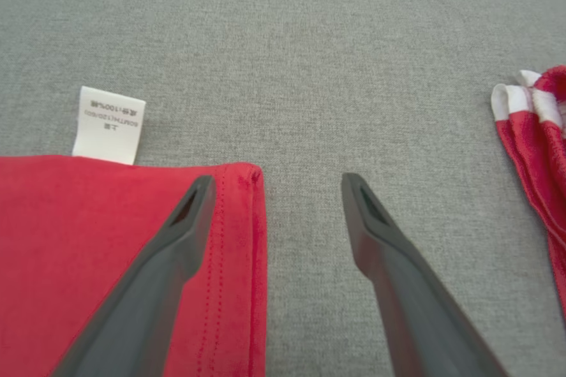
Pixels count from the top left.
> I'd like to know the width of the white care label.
0.027 m
